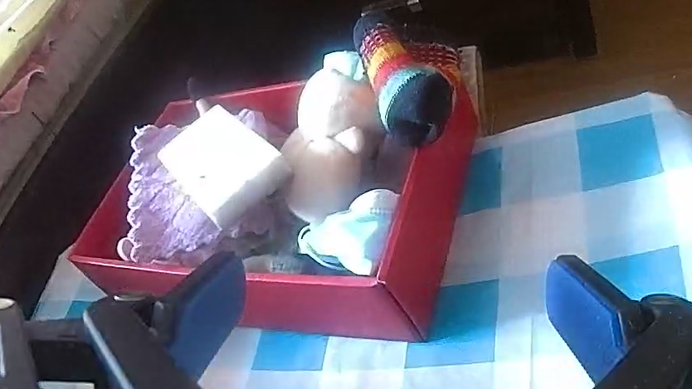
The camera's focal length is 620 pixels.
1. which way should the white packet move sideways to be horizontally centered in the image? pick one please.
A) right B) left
A
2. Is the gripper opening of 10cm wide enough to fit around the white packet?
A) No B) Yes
B
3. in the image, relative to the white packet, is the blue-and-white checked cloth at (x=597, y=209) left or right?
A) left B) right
B
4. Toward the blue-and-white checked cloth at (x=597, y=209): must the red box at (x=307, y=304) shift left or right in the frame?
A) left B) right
B
